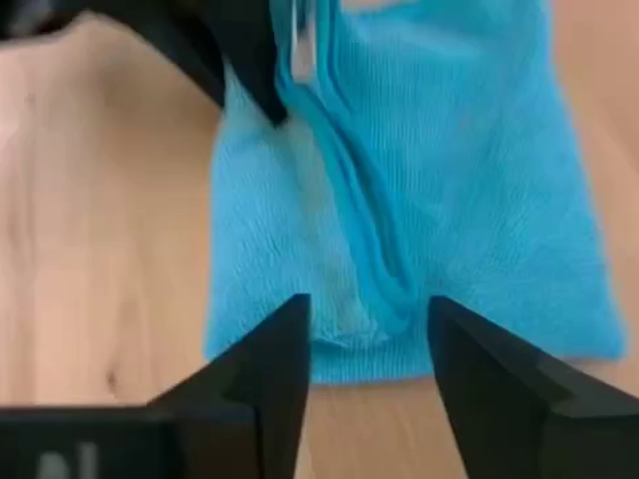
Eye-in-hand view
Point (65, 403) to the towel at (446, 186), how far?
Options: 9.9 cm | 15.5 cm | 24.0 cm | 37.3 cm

15.5 cm

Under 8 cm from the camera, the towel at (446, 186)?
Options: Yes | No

No

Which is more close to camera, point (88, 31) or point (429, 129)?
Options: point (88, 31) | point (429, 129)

point (429, 129)

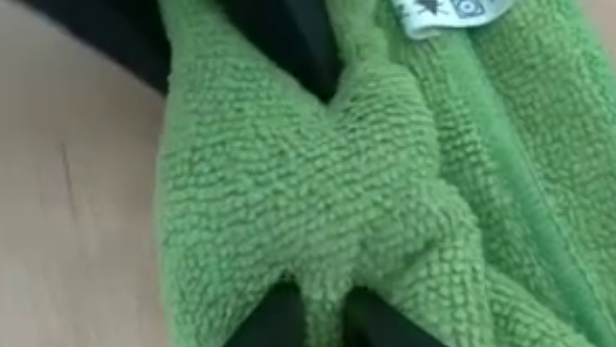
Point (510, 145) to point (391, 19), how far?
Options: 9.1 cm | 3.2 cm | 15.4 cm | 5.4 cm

3.2 cm

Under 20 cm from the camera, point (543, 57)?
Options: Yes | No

Yes

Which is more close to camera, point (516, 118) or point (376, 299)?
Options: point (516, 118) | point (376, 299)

point (376, 299)

